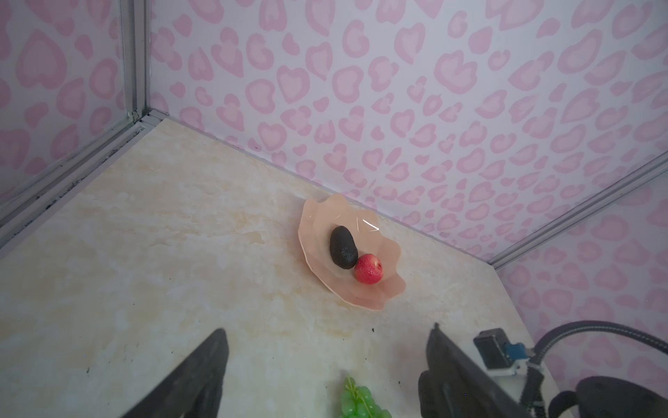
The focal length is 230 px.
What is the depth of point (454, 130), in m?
0.575
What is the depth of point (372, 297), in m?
0.444
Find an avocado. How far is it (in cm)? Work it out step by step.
Position in the image: (342, 244)
Edge pixels: (335, 228), (349, 268)
Apparent size = √((349 - 335)² + (268 - 228)²) = 42 px
Real size ≈ 8.5 cm
Depth = focal length × real size / apparent size = 230 × 8.5 / 42 = 46.5 cm
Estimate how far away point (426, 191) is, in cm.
69.3
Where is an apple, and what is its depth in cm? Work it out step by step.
Position in the image: (367, 267)
Edge pixels: (355, 269), (382, 269)
Apparent size = 382 - 355 = 27 px
Real size ≈ 5.5 cm
Depth = focal length × real size / apparent size = 230 × 5.5 / 27 = 46.9 cm
